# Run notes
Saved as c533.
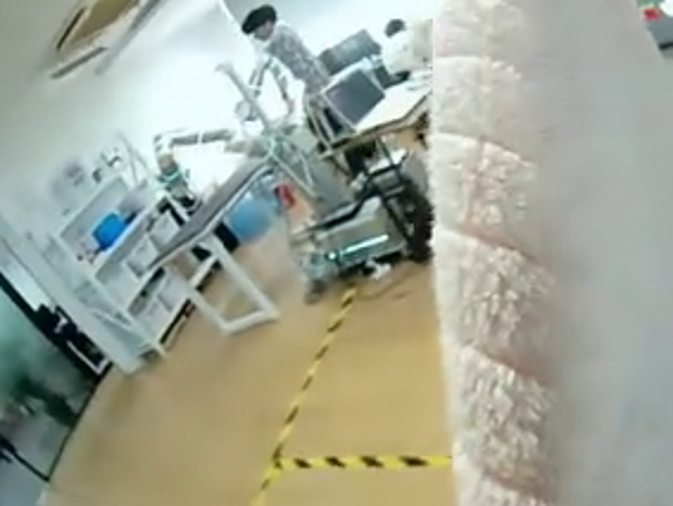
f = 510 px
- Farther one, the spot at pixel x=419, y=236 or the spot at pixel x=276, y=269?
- The spot at pixel x=276, y=269.
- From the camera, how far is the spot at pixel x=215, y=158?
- About 3.92 m.
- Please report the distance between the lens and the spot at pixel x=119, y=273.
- About 3.78 m.
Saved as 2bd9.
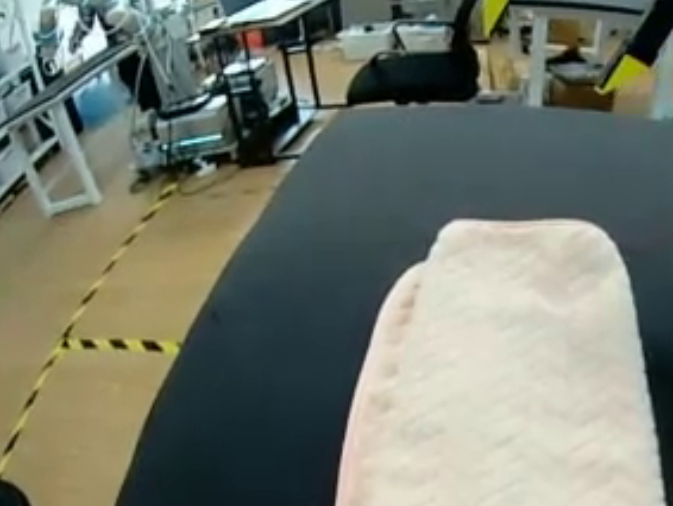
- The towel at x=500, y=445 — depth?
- About 0.28 m.
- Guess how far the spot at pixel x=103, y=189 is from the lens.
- About 2.84 m.
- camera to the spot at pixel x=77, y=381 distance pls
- About 1.64 m.
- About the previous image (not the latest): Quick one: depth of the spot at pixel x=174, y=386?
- About 3.26 m.
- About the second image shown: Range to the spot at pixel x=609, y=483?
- About 0.23 m.
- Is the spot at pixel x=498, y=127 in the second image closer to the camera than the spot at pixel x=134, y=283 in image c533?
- Yes.
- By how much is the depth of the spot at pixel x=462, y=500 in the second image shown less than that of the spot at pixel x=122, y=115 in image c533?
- 3.74 m.
